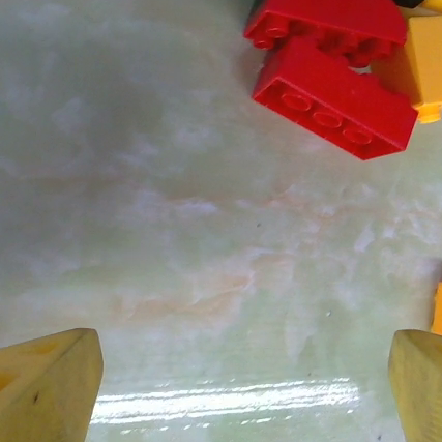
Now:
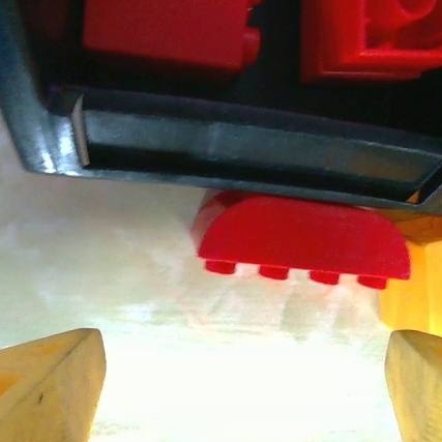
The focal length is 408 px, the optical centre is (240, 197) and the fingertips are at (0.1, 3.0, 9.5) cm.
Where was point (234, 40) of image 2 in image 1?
out of view
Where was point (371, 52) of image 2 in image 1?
out of view
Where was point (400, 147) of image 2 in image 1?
out of view
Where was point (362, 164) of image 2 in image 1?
out of view
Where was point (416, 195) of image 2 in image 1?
out of view
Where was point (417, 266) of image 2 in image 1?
[408, 34]
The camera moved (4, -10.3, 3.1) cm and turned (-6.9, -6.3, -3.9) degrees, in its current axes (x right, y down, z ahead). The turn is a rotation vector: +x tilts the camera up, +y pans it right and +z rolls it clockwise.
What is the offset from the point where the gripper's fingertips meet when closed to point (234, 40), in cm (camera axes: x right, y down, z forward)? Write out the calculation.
Same point in image 1: out of view, so can't triangulate
Estimated depth ≈ 10.1 cm
Right of the camera = (x - centre x) * depth / focal length = (234 - 240) * 10.1 / 408 = -0.1 cm
Down from the camera = (y - centre y) * depth / focal length = (40 - 197) * 10.1 / 408 = -3.9 cm
Offset = (right, down, depth) - fingertips = (-0.1, -3.9, 10.1) - (0.1, 3.0, 9.5) = (-0.2, -6.9, 0.6) cm
If I closed now, would that point be between the fingertips? no
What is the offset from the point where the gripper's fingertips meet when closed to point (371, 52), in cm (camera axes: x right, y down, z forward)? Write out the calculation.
Same point in image 1: out of view, so can't triangulate
Estimated depth ≈ 9.4 cm
Right of the camera = (x - centre x) * depth / focal length = (371 - 240) * 9.4 / 408 = 3.0 cm
Down from the camera = (y - centre y) * depth / focal length = (52 - 197) * 9.4 / 408 = -3.3 cm
Offset = (right, down, depth) - fingertips = (3.0, -3.3, 9.4) - (0.1, 3.0, 9.5) = (2.9, -6.3, -0.1) cm
If I closed now, would that point be between the fingertips? no
